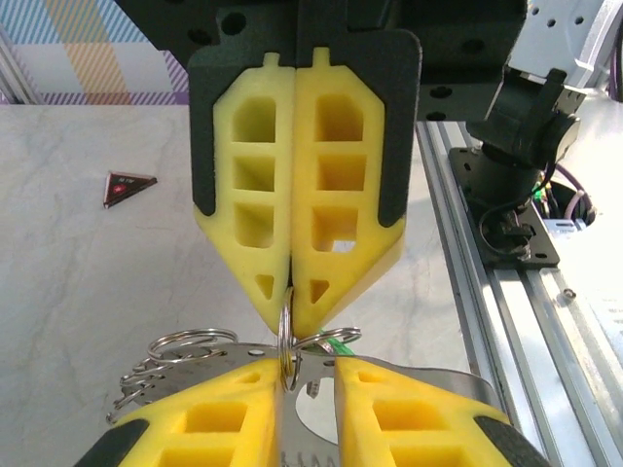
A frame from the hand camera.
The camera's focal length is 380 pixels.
Measured in 3D, the distance from the spot at pixel (44, 161) to the spot at pixel (179, 378) is 54 cm.
A straight line from the spot at pixel (46, 73) to the spot at pixel (28, 349) would be 60 cm long.
Of the spot at pixel (46, 73) and the spot at pixel (179, 378), nearest the camera position is the spot at pixel (179, 378).
